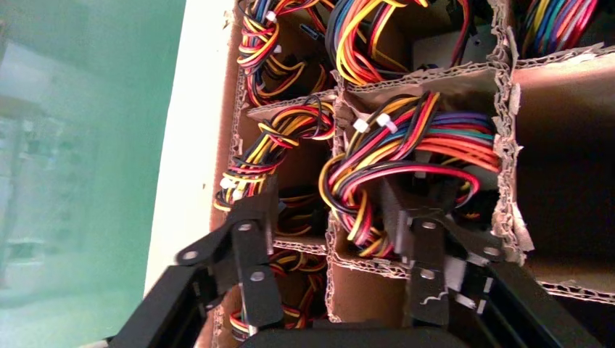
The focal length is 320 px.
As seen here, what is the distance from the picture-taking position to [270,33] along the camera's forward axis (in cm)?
19.4

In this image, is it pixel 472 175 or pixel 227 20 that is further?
pixel 227 20

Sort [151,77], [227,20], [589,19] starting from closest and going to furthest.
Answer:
[589,19] < [227,20] < [151,77]

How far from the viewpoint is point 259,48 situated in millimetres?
197

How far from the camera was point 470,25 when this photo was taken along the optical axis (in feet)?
0.56

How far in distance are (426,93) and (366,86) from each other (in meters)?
0.04

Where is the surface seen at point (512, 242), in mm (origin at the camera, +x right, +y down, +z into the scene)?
(80, 26, 123)

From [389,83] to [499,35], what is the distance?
0.170 feet

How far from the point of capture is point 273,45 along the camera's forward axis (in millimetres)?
197

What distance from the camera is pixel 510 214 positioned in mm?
124

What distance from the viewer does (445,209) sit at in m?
0.14

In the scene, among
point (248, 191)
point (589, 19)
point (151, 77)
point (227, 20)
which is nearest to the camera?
point (589, 19)

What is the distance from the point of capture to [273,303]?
8.9 centimetres

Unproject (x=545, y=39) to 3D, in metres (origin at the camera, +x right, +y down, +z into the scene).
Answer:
(0.101, -0.059, 0.134)

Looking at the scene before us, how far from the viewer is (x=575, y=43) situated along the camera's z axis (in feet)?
0.43

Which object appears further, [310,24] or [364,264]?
[310,24]

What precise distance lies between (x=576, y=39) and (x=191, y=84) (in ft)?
0.87

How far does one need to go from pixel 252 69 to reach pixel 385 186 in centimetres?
11.7

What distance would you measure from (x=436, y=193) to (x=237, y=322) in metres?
0.14

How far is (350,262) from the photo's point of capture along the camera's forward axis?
15.9cm

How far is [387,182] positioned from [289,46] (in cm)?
14.7

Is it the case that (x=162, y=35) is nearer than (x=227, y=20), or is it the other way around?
(x=227, y=20)

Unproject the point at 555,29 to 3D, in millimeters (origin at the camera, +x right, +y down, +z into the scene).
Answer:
(102, -61, 129)
